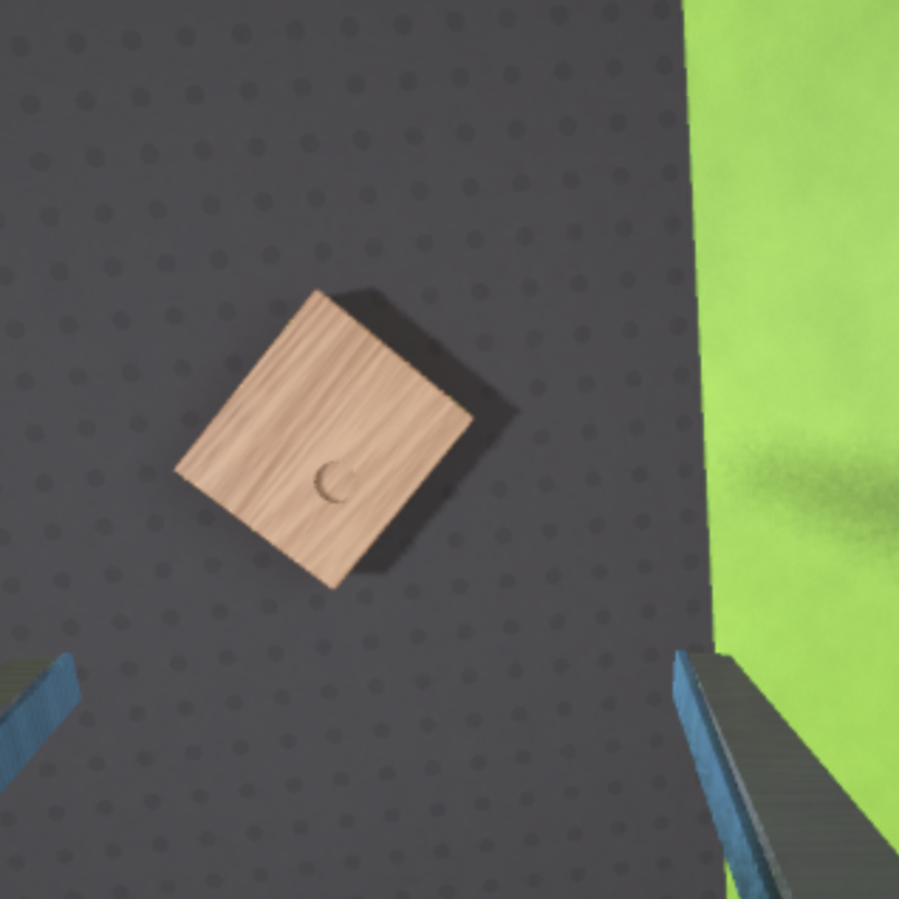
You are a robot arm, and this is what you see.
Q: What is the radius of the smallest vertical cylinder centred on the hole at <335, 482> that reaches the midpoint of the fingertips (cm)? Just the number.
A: 3
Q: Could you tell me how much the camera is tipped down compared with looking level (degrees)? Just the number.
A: 85
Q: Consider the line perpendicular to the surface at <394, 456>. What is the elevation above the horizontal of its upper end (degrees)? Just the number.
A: 90
